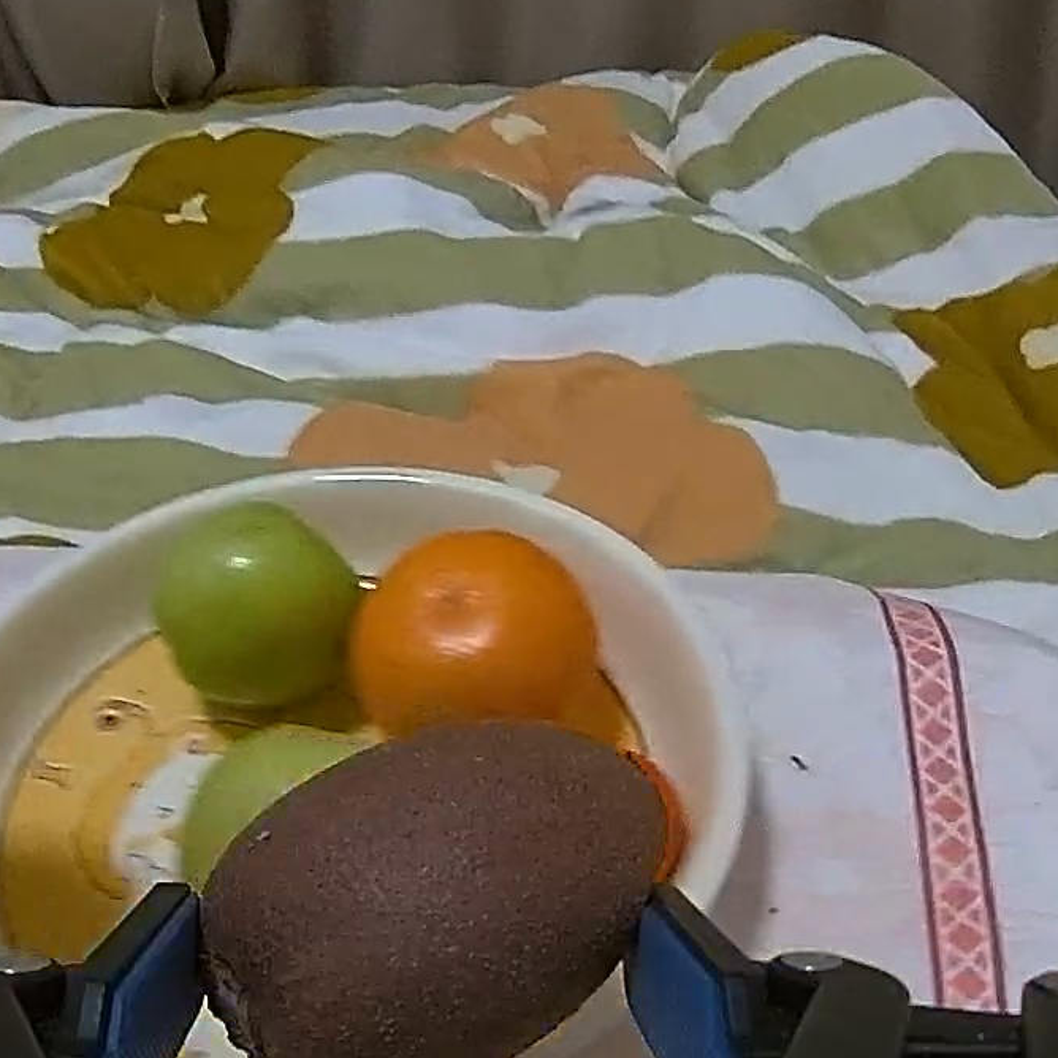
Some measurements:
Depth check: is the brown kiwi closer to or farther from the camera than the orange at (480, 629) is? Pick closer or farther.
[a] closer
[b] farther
a
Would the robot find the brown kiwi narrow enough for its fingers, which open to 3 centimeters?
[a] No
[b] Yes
a
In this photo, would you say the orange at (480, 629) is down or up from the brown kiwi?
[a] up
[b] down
a
